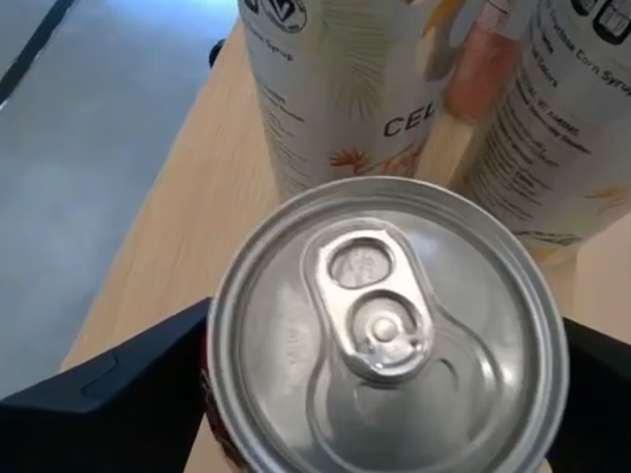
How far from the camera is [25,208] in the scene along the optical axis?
1.333 metres

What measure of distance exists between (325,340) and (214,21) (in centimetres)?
186.2

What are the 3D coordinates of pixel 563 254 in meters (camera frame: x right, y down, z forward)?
(0.090, 0.006, 0.153)

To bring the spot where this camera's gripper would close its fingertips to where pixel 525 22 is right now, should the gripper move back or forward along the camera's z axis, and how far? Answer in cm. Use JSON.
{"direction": "forward", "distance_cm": 6.2}

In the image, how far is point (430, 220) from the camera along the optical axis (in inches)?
3.12

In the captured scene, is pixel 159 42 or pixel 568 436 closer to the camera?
pixel 568 436

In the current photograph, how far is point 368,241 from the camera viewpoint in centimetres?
7.5

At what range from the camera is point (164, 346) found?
0.076m

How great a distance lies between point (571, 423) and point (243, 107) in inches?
8.13

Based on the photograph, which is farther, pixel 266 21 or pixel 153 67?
pixel 153 67

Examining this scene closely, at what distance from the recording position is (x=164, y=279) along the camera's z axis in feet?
0.636

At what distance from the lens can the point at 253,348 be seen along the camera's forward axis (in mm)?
70

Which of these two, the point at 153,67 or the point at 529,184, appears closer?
the point at 529,184

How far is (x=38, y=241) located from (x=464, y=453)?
150.0 cm

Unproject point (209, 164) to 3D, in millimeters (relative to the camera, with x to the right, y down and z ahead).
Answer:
(-54, -37, 218)

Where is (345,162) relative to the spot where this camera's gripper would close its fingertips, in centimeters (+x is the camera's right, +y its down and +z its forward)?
(-0.2, -4.1, 1.0)

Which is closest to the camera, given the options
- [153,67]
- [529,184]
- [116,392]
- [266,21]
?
[116,392]

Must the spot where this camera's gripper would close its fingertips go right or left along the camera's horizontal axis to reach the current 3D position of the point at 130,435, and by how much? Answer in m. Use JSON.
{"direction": "left", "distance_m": 0.038}

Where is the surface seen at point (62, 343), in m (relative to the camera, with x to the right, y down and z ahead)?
(-0.699, 0.296, 1.162)

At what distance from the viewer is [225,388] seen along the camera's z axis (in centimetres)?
6.6

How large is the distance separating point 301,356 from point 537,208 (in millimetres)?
96

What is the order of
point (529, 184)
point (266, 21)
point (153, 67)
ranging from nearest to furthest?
point (266, 21), point (529, 184), point (153, 67)

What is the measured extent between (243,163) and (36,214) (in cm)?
138.9

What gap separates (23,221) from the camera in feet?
4.309

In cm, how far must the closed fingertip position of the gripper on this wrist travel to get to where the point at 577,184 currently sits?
6.8

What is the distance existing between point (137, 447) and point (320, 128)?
79 millimetres

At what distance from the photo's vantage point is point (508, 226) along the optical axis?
0.143m
